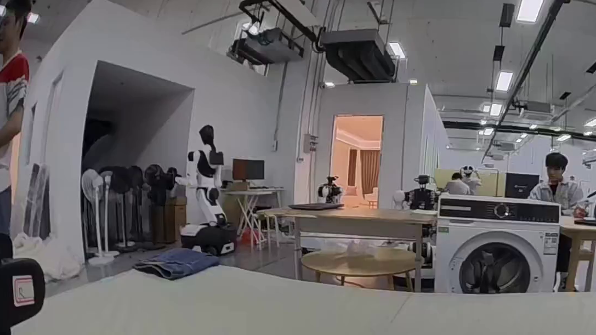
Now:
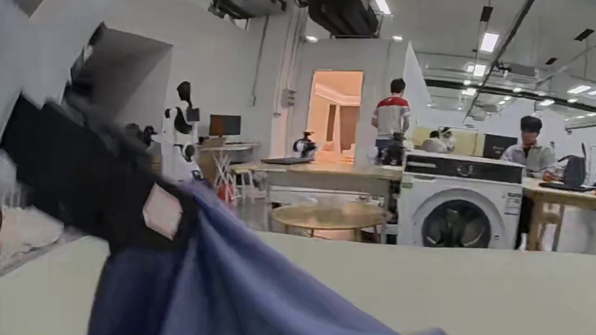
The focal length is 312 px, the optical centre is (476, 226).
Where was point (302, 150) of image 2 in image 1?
[327, 195]
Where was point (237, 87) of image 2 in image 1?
[259, 132]
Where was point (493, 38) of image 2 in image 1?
[508, 76]
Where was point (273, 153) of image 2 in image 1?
[298, 198]
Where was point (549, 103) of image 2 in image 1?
[566, 138]
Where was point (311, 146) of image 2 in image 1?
[336, 191]
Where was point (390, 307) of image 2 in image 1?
out of view
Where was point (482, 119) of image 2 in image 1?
[501, 158]
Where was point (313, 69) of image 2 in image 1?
[333, 114]
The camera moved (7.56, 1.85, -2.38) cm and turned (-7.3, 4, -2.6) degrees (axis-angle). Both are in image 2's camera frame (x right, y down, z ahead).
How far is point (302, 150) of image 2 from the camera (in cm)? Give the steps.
Match in image 1: (327, 195)
Lens distortion: too large to triangulate
Estimated depth ≈ 326.4 cm
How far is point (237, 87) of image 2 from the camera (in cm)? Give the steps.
Match in image 1: (259, 132)
Lens distortion: too large to triangulate
Estimated depth ≈ 440.7 cm
